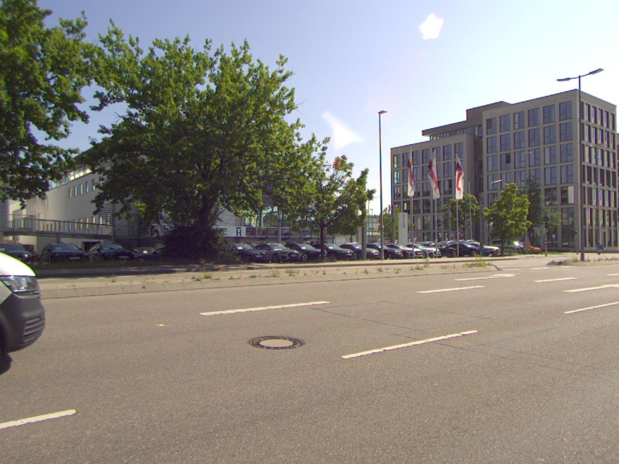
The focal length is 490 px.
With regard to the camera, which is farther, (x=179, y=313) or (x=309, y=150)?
(x=309, y=150)

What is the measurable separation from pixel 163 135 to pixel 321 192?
13.9 m

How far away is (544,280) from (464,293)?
4828 millimetres

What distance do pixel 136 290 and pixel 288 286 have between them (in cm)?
361

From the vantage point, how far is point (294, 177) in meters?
28.3

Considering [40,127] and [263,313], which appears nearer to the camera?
[263,313]

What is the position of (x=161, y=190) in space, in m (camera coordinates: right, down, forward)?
(-6.92, -1.87, 22.45)

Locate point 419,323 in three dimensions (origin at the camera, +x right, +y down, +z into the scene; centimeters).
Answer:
(172, 139, 784)

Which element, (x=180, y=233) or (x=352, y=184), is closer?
(x=180, y=233)

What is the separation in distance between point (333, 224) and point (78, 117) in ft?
63.0

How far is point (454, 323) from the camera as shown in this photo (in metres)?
7.91

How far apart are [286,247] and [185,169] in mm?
9666

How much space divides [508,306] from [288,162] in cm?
1972

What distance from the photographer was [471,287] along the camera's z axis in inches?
504

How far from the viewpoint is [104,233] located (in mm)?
44969

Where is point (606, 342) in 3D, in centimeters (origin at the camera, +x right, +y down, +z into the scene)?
(405, 145, 694)

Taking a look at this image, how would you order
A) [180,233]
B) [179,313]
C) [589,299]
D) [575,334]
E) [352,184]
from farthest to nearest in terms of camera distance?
[352,184] → [180,233] → [589,299] → [179,313] → [575,334]

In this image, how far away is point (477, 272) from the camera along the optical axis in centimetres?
1711

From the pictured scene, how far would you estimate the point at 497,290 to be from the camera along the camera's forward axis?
40.4 ft

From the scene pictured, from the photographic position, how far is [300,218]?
35.5 meters

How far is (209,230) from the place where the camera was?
27533mm

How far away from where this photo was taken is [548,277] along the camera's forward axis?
637 inches

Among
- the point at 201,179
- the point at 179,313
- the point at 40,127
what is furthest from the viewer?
the point at 201,179
